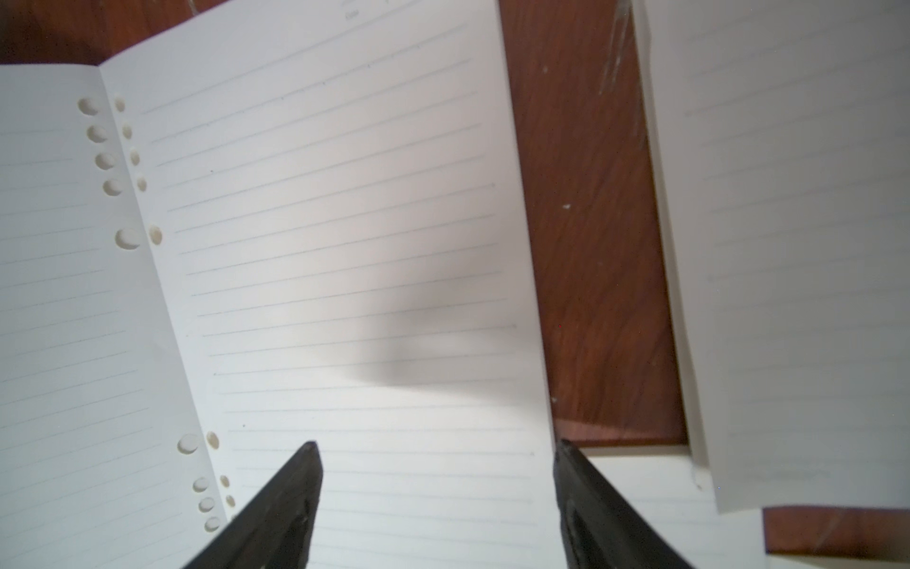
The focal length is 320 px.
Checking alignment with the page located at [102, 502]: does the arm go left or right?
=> left
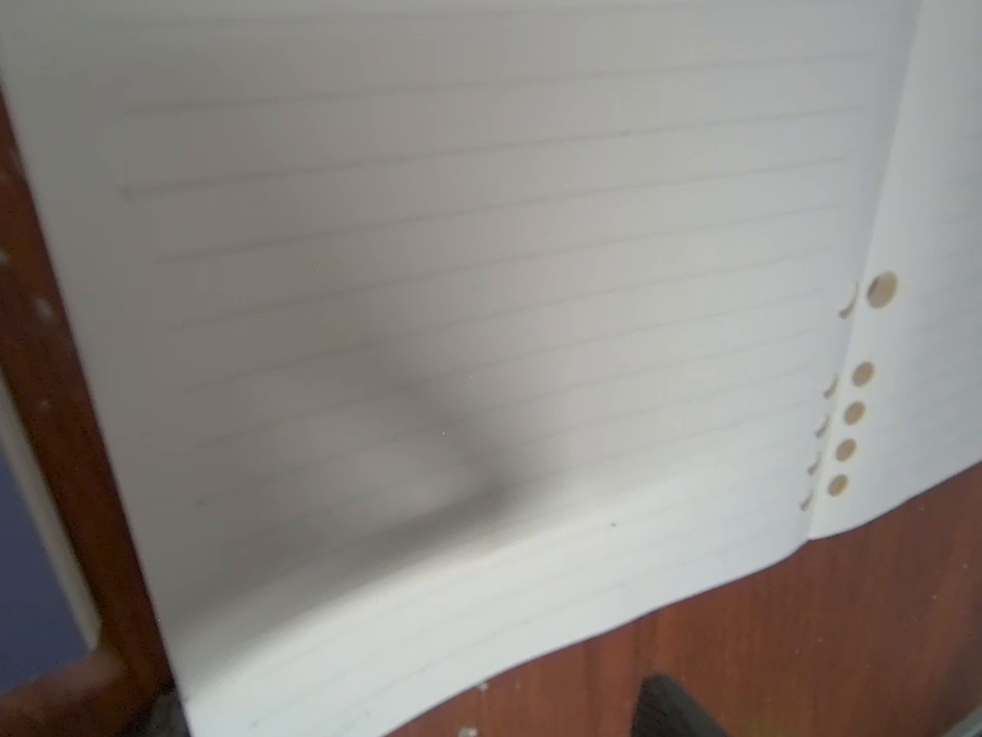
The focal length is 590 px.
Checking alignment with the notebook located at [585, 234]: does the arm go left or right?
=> right
